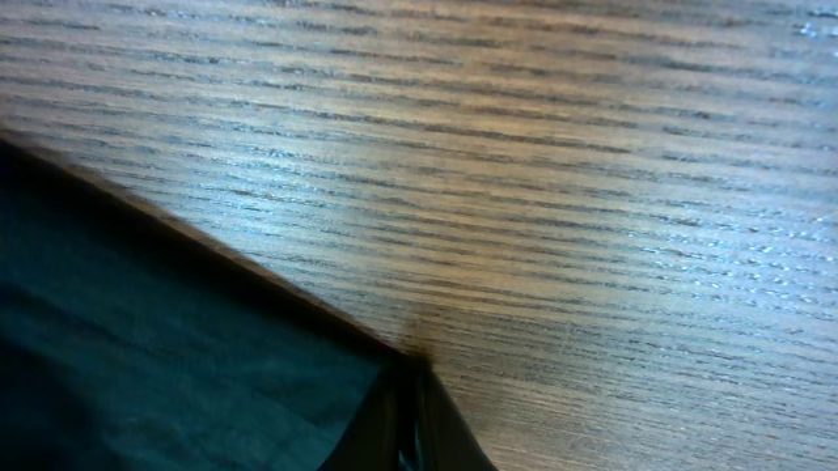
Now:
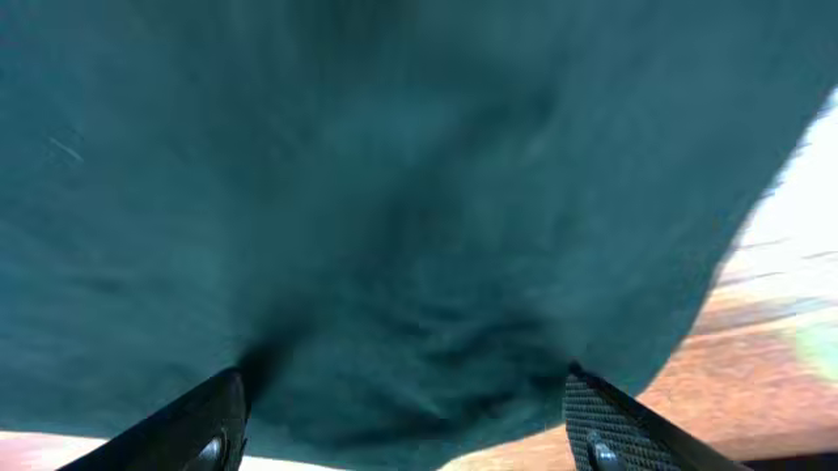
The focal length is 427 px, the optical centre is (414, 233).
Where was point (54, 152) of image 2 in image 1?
out of view
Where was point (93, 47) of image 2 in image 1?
out of view
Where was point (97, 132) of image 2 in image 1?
out of view
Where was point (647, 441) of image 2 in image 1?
on the gripper
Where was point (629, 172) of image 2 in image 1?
out of view
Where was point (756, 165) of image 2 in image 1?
out of view
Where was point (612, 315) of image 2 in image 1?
out of view
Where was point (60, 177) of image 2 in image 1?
out of view
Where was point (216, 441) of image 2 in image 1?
on the gripper
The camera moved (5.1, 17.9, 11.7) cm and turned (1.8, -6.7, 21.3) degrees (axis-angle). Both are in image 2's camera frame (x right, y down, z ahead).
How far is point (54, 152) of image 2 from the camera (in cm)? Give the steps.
Match in image 1: out of view, so can't triangulate
Depth ≈ 7.4 cm
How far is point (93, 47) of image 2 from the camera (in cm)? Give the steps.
Match in image 1: out of view, so can't triangulate
Depth ≈ 6.4 cm
